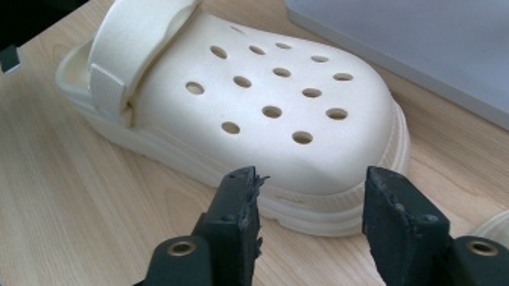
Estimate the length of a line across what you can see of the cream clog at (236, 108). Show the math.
Actual size ≈ 9.9 cm
Edge pixels: (201, 181), (273, 33)
Size in pixels = √((273 − 201)² + (181 − 33)²) = 165 px
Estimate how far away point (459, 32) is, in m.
0.23
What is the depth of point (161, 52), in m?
0.16
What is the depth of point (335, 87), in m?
0.16
